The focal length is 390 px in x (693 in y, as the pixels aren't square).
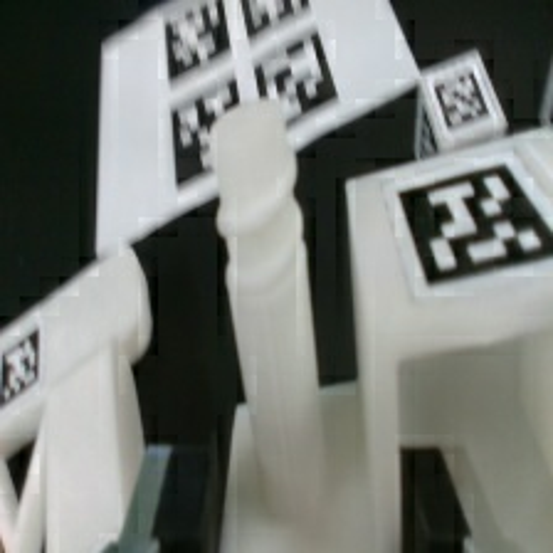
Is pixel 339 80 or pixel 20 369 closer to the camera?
pixel 20 369

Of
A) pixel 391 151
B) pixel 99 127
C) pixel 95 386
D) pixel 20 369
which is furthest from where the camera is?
pixel 99 127

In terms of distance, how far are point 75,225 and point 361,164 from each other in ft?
0.606

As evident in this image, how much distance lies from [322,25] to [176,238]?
0.443 feet

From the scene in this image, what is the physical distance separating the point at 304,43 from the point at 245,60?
0.142 ft

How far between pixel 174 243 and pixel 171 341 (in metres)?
0.040

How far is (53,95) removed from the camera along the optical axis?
317 mm

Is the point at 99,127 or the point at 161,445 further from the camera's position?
the point at 99,127

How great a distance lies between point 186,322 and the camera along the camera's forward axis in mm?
212

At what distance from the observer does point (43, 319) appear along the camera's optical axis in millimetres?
204

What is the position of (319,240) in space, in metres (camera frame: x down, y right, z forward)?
(-0.010, 0.022, 0.214)

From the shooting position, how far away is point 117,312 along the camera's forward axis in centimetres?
19.7

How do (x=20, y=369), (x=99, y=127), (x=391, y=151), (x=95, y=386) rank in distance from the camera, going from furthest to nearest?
(x=99, y=127)
(x=391, y=151)
(x=20, y=369)
(x=95, y=386)

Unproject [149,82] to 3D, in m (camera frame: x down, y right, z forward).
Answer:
(-0.081, -0.099, 0.297)

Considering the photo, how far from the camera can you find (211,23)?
0.309m

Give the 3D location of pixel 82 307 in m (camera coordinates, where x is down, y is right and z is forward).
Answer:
(0.010, -0.102, 0.202)

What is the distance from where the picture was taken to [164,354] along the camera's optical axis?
0.679ft

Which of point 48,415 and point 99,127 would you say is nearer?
point 48,415

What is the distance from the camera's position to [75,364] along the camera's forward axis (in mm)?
189

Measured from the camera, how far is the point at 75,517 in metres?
0.152

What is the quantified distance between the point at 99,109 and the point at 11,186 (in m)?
0.070

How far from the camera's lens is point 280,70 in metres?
0.271

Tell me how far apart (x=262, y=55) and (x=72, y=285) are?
0.153 m
